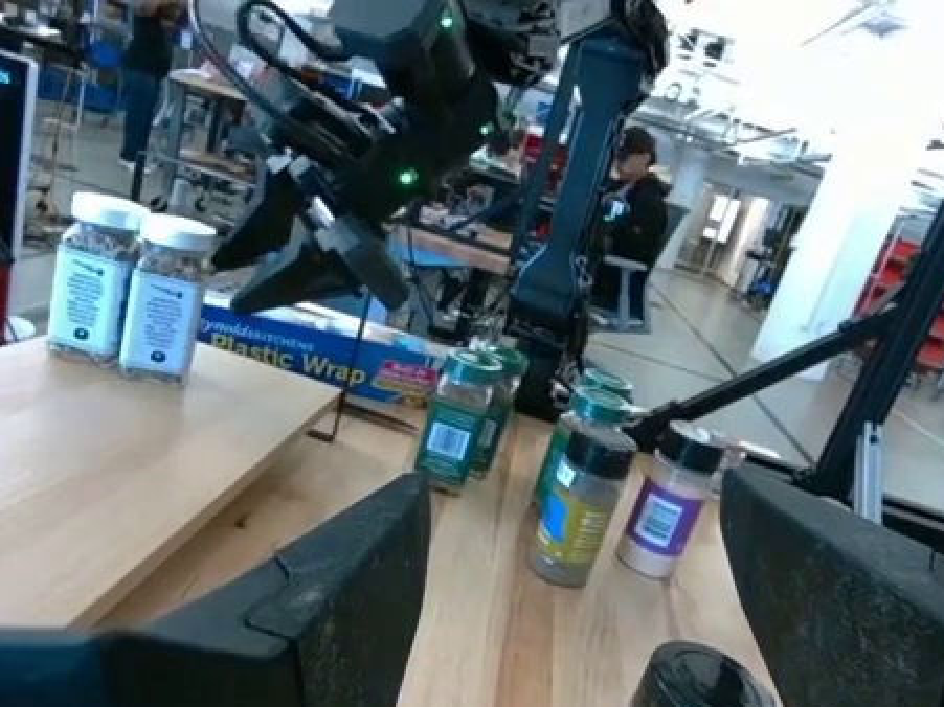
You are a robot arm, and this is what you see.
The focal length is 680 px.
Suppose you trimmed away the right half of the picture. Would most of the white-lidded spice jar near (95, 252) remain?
yes
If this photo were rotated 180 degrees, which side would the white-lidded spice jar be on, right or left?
right
